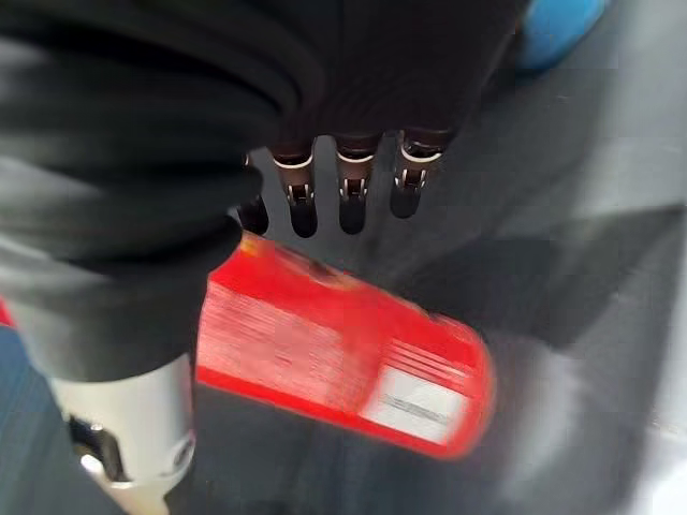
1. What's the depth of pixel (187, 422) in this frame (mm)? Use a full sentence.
The depth of pixel (187, 422) is 73mm.
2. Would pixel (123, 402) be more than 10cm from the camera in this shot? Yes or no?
no
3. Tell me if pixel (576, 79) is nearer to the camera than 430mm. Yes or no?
yes
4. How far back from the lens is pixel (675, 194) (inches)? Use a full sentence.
Pixel (675, 194) has a depth from the camera of 5.1in.
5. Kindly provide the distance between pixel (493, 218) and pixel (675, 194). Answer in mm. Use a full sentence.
The distance separating pixel (493, 218) and pixel (675, 194) is roughly 107mm.
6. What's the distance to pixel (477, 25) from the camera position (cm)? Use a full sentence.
In this image, the depth of pixel (477, 25) is roughly 6.1cm.
